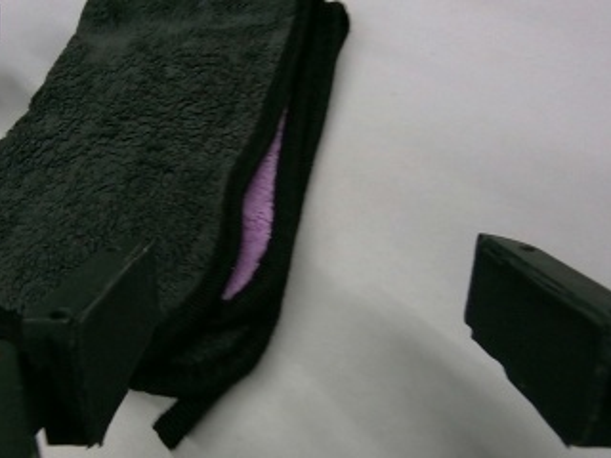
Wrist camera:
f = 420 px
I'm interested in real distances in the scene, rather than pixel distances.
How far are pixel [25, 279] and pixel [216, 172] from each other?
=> approx. 7.8 cm
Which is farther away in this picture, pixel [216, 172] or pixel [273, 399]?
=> pixel [216, 172]
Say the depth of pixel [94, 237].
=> approx. 14.7 cm
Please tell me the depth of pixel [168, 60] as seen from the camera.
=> approx. 20.1 cm
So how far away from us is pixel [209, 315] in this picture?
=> approx. 12.5 cm
